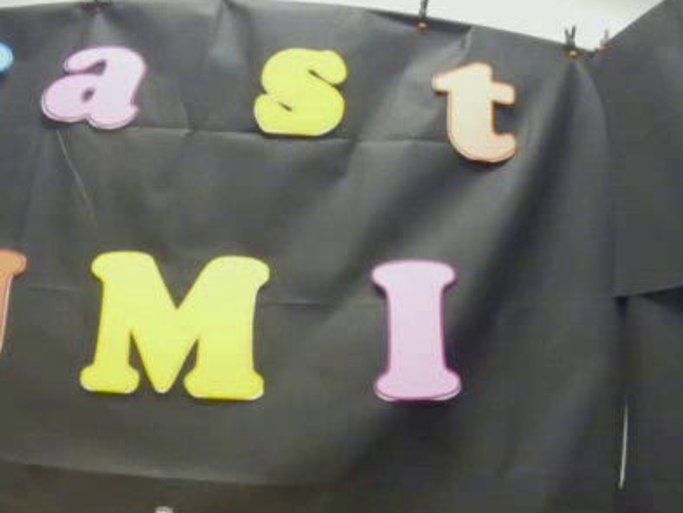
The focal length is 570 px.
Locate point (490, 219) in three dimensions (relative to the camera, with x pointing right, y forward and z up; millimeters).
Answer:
(304, 1117, 89)

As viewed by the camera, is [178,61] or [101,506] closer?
[101,506]

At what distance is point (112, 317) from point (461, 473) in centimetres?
76.2

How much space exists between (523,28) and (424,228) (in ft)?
2.44

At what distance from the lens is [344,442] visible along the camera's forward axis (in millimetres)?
983

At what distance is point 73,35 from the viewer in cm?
116.4

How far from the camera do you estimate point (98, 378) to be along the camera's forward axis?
38.86 inches

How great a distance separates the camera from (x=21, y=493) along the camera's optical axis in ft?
2.86

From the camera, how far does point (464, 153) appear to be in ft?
3.86

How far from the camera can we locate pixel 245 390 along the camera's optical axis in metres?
1.01

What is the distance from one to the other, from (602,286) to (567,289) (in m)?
0.08

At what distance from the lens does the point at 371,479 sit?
3.161 ft

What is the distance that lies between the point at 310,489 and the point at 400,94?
0.97m

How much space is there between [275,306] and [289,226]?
0.19 m

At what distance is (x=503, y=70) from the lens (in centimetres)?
126.5

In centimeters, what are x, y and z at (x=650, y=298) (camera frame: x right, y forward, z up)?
(60.4, 97.3, -7.8)

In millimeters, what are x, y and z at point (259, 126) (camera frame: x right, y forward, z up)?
(-178, 1180, 324)

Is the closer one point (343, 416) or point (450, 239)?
point (343, 416)

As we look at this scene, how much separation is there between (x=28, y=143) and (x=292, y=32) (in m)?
0.68

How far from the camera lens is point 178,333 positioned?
1.03 metres

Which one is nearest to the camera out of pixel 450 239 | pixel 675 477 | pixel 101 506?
pixel 675 477

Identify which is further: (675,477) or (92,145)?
(92,145)

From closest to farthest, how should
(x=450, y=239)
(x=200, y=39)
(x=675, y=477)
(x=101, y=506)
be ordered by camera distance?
(x=675, y=477), (x=101, y=506), (x=450, y=239), (x=200, y=39)
